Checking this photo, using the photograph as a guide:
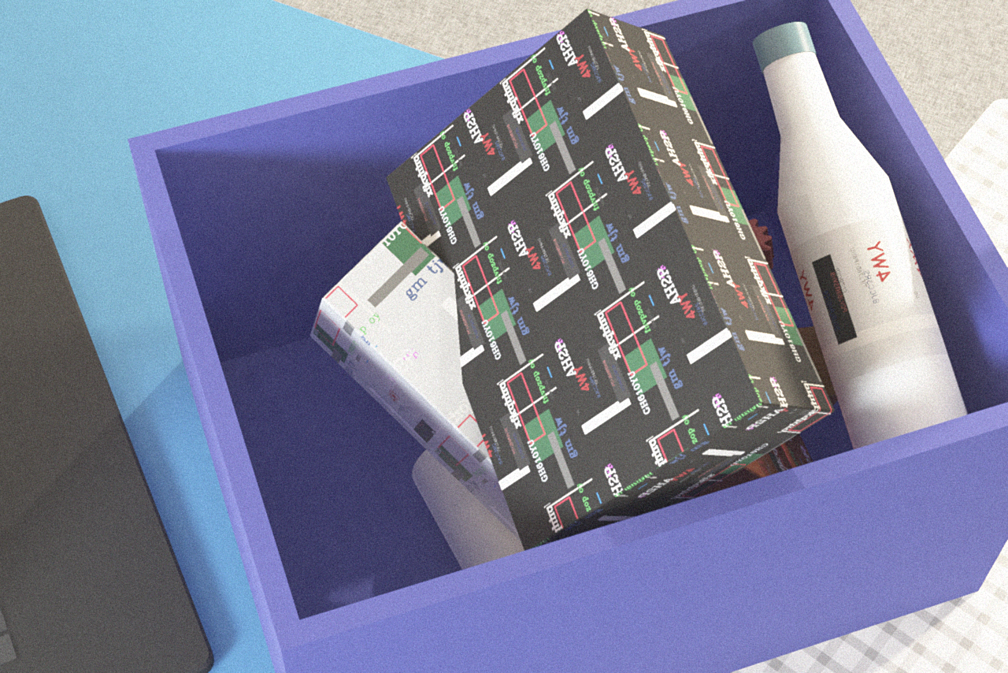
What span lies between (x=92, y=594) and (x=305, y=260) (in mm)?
227

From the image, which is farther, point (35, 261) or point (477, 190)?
point (35, 261)

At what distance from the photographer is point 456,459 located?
966 mm

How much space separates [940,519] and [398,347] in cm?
29.4

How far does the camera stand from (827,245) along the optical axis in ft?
3.075

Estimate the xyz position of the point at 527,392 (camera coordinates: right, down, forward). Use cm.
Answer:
(1.1, 2.7, 88.9)

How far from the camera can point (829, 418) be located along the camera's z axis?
1.127 m

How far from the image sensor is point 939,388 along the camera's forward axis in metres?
0.921

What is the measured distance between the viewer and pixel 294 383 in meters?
1.133

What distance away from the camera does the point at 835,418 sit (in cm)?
112.7

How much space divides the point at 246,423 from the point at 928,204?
0.427m

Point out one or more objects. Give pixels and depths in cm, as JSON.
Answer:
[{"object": "box", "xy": [605, 286], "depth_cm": 86.3}]

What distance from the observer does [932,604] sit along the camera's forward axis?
106.2 cm

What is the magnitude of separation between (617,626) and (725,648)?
0.108m

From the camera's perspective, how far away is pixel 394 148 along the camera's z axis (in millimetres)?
1022

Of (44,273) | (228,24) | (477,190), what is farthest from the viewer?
(228,24)

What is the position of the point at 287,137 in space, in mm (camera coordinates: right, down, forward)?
(-115, -106, 983)

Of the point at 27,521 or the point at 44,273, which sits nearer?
the point at 27,521
